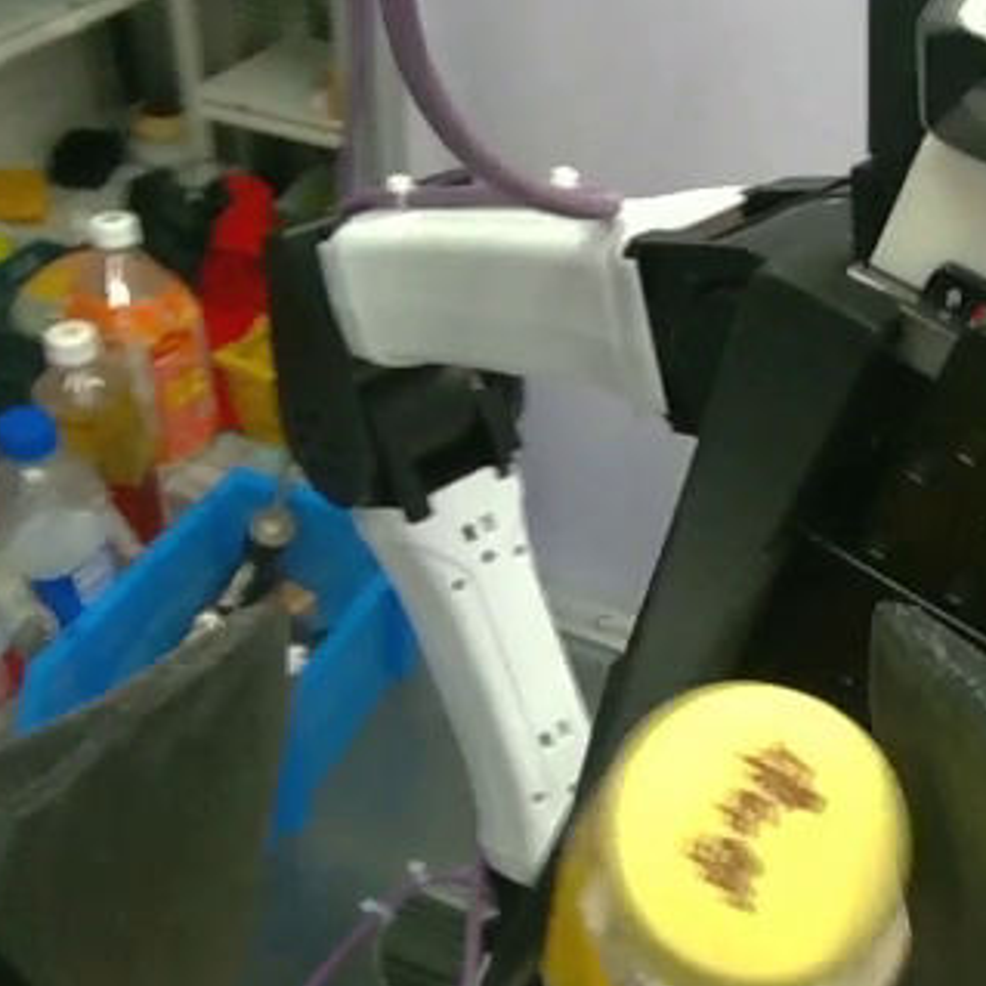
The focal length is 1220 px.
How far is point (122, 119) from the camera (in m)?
2.916
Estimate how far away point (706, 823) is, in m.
0.119
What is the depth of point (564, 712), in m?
0.559
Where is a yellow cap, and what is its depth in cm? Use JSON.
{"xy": [752, 814], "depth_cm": 11.9}
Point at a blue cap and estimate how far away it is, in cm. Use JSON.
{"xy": [23, 434], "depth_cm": 66.5}
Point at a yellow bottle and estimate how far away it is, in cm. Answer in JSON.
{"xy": [724, 947], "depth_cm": 11.4}
